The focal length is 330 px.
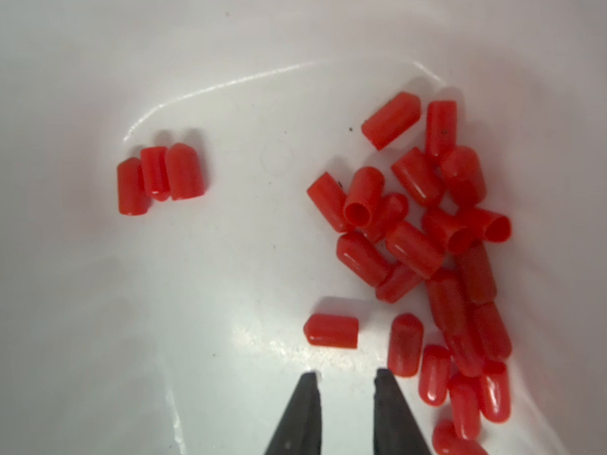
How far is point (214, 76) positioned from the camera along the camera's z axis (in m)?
0.116

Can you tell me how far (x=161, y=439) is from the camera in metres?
0.156

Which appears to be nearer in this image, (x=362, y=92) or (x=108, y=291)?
(x=362, y=92)

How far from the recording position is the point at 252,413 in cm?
14.6

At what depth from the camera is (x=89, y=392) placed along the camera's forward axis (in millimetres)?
131

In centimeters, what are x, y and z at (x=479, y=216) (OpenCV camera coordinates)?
(5.3, -0.3, 9.5)

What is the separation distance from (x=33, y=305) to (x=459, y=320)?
0.134 m

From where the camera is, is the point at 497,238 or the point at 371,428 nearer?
the point at 497,238

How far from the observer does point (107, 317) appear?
13.8 cm

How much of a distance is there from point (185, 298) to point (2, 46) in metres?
0.091

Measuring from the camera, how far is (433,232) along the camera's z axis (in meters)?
0.101

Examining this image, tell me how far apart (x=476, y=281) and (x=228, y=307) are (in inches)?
3.63

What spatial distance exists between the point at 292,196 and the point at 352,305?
0.043 metres

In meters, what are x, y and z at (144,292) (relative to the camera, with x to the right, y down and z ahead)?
(-0.063, 0.024, 0.147)

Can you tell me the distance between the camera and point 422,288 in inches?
4.47

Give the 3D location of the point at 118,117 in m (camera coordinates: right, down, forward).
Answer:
(-0.065, -0.037, 0.126)

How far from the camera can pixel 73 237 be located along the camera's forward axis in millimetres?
127

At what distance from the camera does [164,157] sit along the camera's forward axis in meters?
0.125

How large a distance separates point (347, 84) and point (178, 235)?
8.4 cm

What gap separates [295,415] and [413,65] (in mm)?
96

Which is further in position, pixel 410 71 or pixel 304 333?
pixel 304 333
